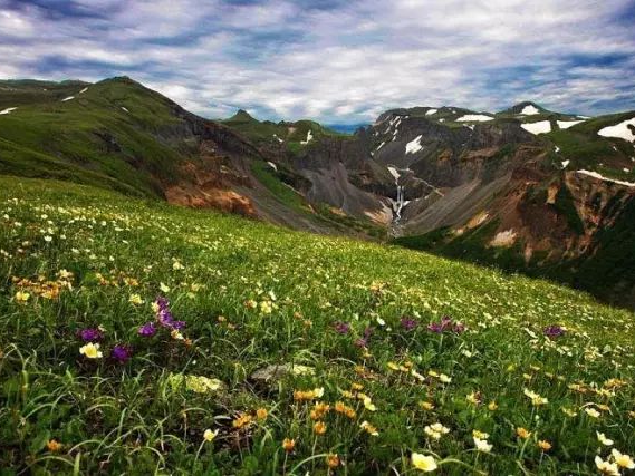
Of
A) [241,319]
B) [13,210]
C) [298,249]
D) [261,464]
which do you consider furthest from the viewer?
[298,249]

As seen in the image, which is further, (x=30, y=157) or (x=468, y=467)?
(x=30, y=157)

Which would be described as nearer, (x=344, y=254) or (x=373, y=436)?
(x=373, y=436)

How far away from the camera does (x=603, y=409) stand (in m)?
6.54

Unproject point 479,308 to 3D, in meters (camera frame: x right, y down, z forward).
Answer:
(4.47, 1.94, 14.77)

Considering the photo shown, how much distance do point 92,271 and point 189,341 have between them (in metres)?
3.23

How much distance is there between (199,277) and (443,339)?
462 cm

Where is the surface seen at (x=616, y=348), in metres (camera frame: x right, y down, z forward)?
(6.89, 2.55, 12.27)

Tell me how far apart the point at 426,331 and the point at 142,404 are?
527cm

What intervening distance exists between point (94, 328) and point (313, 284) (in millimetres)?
6350

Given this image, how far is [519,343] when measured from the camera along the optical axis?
32.0 feet

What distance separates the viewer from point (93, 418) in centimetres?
488

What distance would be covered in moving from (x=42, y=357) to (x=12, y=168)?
70.2 m

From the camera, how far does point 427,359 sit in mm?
7736

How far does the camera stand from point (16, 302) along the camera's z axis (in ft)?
20.5

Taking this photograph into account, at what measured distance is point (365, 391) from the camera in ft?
19.5

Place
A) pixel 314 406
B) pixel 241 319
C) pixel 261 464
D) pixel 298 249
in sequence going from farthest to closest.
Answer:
pixel 298 249 → pixel 241 319 → pixel 314 406 → pixel 261 464

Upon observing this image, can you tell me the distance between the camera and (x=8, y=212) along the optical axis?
14.2 metres

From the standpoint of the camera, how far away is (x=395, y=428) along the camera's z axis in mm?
4985

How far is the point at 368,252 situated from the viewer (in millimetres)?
28244

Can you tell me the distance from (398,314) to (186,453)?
5.82 m

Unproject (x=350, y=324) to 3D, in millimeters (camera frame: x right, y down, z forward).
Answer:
(518, 1345, 8311)

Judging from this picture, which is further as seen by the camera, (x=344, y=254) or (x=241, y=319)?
(x=344, y=254)
